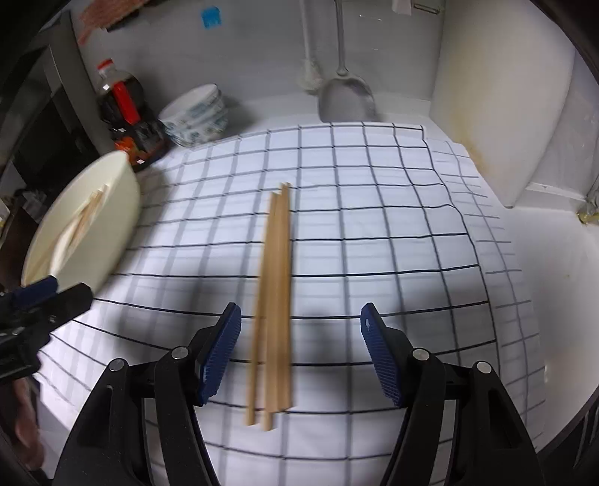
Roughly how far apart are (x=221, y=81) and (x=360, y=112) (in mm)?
269

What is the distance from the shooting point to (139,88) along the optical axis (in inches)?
10.54

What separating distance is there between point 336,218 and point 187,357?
7.76 inches

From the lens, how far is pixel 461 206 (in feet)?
0.74

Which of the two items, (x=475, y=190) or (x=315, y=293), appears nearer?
(x=315, y=293)

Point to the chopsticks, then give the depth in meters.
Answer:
[275,299], 0.191 meters

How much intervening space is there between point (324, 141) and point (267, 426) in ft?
1.10

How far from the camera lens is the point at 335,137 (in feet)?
0.97

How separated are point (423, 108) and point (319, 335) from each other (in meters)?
0.47

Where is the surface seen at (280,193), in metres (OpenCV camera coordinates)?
(-0.024, -0.072, 0.264)

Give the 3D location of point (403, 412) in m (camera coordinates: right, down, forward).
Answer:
(0.077, 0.118, 0.130)

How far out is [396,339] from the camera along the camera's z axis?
8.3 cm

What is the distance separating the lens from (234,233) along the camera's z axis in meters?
0.24

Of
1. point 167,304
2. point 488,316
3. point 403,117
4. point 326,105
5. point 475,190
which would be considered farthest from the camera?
point 403,117

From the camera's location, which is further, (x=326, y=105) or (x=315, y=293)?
(x=326, y=105)

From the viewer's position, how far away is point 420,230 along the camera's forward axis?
21.4cm

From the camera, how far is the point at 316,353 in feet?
0.55

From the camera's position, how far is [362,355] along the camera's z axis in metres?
0.16
